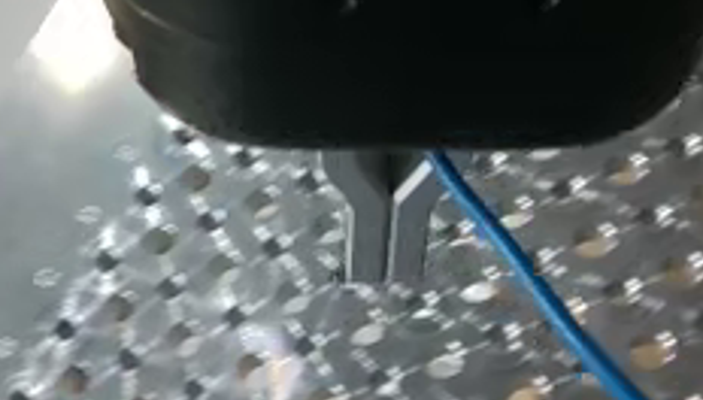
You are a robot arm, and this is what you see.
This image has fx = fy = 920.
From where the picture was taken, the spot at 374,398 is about 209 millimetres away.
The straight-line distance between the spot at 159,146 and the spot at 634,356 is 133 millimetres.
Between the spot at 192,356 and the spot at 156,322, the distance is 14 millimetres.
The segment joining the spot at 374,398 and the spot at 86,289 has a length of 81 millimetres.
